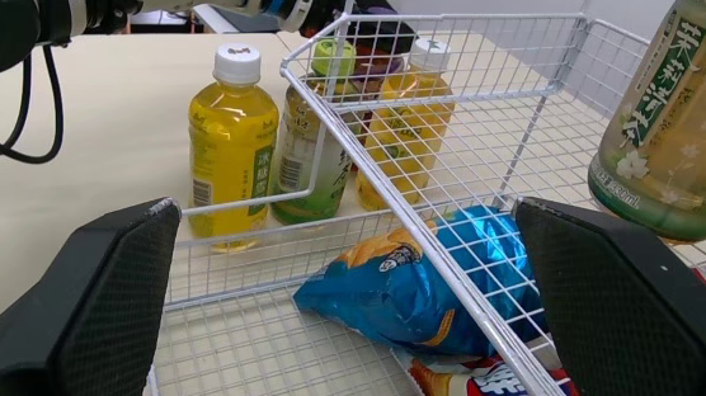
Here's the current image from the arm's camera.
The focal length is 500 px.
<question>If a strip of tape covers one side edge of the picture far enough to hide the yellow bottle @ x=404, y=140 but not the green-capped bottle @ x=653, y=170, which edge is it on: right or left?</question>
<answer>Left.</answer>
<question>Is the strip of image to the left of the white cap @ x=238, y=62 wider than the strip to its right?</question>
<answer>No.</answer>
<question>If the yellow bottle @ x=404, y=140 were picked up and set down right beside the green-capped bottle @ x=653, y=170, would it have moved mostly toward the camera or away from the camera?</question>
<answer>Toward the camera.</answer>
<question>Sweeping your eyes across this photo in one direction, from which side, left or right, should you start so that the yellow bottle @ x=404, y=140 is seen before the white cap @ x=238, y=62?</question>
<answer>Right.</answer>
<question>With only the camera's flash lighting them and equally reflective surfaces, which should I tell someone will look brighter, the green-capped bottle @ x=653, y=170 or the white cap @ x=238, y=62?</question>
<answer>The green-capped bottle.</answer>
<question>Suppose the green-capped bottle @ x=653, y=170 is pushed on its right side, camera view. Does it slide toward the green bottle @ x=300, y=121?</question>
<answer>Yes.</answer>
